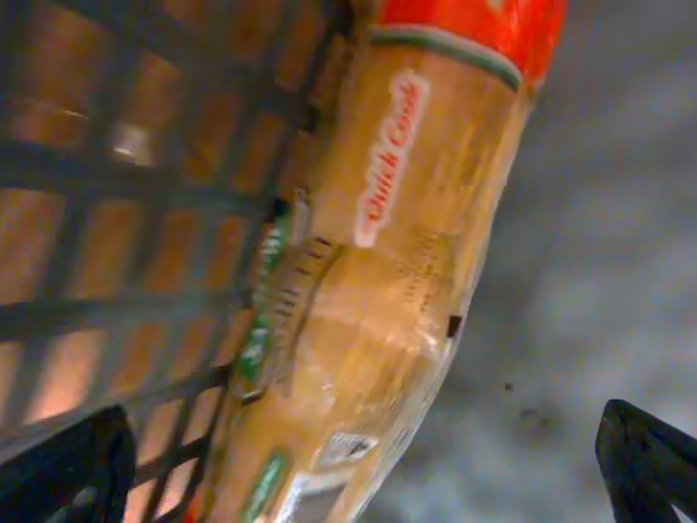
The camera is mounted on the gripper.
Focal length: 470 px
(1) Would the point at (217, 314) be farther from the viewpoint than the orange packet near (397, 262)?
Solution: Yes.
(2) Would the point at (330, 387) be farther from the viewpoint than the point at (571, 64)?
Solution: No.
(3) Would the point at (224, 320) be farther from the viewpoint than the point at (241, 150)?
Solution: Yes.
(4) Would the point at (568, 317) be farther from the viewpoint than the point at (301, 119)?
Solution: Yes.
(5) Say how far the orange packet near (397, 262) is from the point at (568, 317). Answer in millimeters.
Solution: 96
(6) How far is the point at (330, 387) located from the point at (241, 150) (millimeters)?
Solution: 84
